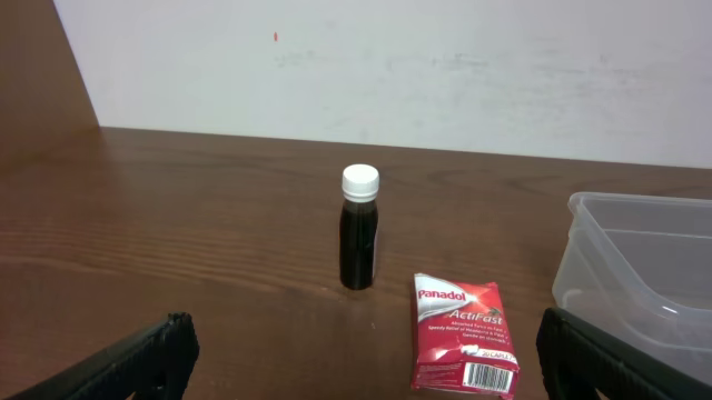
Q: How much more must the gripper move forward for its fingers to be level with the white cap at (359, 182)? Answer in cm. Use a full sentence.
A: Only counting the approach direction, the white cap at (359, 182) is forward of the fingertip plane by 19.0 centimeters.
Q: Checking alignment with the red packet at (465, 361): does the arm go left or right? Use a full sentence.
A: The side of the gripper that the red packet at (465, 361) is on is the right.
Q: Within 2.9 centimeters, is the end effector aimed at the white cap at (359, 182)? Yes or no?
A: No
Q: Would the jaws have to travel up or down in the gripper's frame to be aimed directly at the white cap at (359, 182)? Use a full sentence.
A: For pointing at the white cap at (359, 182), the required vertical shift in the tool frame is down.
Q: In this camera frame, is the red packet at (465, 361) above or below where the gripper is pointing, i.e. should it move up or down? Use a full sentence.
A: Going by the hand-eye camera, the hand must shift toward the red packet at (465, 361) down.
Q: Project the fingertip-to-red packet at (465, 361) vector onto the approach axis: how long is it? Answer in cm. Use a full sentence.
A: The gripper's remaining advance to be level with the red packet at (465, 361) is 9.8 centimeters.
